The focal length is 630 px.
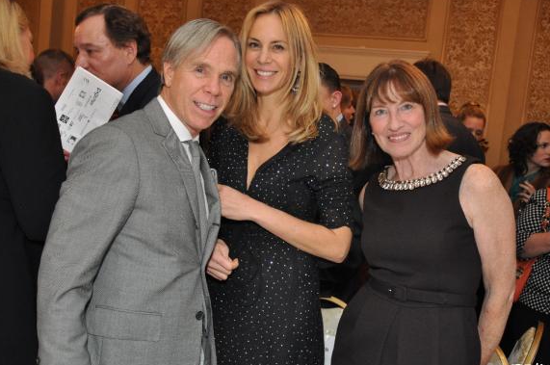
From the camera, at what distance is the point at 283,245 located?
1.97 meters

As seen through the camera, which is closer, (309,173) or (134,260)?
(134,260)

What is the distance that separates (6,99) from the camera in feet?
5.61

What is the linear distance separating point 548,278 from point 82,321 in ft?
9.37

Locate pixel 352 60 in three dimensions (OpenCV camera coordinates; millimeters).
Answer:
(909, -1442, 7466)

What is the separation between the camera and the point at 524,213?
3.66 meters

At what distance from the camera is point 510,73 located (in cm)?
692

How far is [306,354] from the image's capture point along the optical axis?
1979 millimetres

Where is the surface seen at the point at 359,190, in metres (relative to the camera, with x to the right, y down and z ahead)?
(0.40, 0.04, 3.01)

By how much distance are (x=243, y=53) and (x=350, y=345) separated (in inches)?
40.4

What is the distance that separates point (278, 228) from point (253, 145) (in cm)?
33

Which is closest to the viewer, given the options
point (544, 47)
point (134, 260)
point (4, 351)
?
point (134, 260)

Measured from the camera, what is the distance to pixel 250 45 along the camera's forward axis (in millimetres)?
2039

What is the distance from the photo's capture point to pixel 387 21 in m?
7.40

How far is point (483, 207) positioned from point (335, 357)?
718 mm

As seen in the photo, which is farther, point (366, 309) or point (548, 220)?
point (548, 220)

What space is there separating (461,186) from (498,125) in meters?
5.35

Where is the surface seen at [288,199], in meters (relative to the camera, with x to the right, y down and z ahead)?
(0.04, 0.05, 1.98)

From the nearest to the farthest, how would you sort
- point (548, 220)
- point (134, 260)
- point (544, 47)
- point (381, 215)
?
point (134, 260)
point (381, 215)
point (548, 220)
point (544, 47)

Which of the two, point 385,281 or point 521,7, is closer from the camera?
point 385,281

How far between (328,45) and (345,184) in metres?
5.82

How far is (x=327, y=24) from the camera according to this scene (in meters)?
7.59

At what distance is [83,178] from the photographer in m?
1.38
